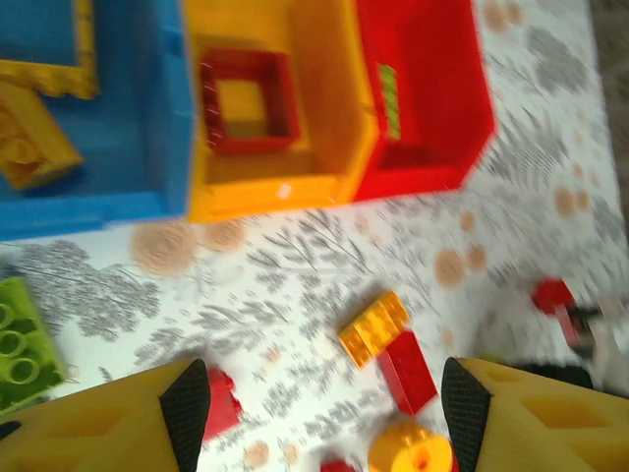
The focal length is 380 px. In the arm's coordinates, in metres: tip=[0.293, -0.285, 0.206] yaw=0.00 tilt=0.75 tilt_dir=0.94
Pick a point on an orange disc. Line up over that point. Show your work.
Orange disc: pixel (417, 452)
Going straight down, the gripper lands at: (189, 321)
Offset right in the image ≈ 0.170 m
Offset up in the image ≈ -0.108 m
Image right, in the arm's axes = (cos(yaw), sin(yaw)) = (cos(0.00), sin(0.00)) = (1.000, 0.000)
Image up, in the arm's axes = (-sin(yaw), cos(yaw)) = (0.000, 1.000)
Move = offset right × image right + offset up × image up = 0.170 × (1.000, 0.000) + (-0.108) × (0.000, 1.000) = (0.170, -0.108) m
New position = tip + move = (0.293, -0.285) + (0.170, -0.108) = (0.463, -0.393) m
Distance to move = √(0.170² + (-0.108)²) = 0.201 m
Lined up before moving (within 0.02 m)? 0.201 ≥ 0.02, so no
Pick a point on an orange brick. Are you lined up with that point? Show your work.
Orange brick: pixel (372, 324)
Going straight down, the gripper lands at: (189, 321)
Offset right in the image ≈ 0.137 m
Offset up in the image ≈ -0.008 m
Image right, in the arm's axes = (cos(yaw), sin(yaw)) = (cos(0.00), sin(0.00)) = (1.000, 0.000)
Image up, in the arm's axes = (-sin(yaw), cos(yaw)) = (0.000, 1.000)
Move = offset right × image right + offset up × image up = 0.137 × (1.000, 0.000) + (-0.008) × (0.000, 1.000) = (0.137, -0.008) m
New position = tip + move = (0.293, -0.285) + (0.137, -0.008) = (0.430, -0.293) m
Distance to move = √(0.137² + (-0.008)²) = 0.137 m
Lined up (within 0.02 m)? 0.137 ≥ 0.02, so no
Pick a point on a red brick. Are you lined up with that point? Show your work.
Red brick: pixel (406, 369)
Going straight down, the gripper lands at: (189, 321)
Offset right in the image ≈ 0.168 m
Offset up in the image ≈ -0.045 m
Image right, in the arm's axes = (cos(yaw), sin(yaw)) = (cos(0.00), sin(0.00)) = (1.000, 0.000)
Image up, in the arm's axes = (-sin(yaw), cos(yaw)) = (0.000, 1.000)
Move = offset right × image right + offset up × image up = 0.168 × (1.000, 0.000) + (-0.045) × (0.000, 1.000) = (0.168, -0.045) m
New position = tip + move = (0.293, -0.285) + (0.168, -0.045) = (0.461, -0.330) m
Distance to move = √(0.168² + (-0.045)²) = 0.174 m
Lined up (within 0.02 m)? 0.174 ≥ 0.02, so no
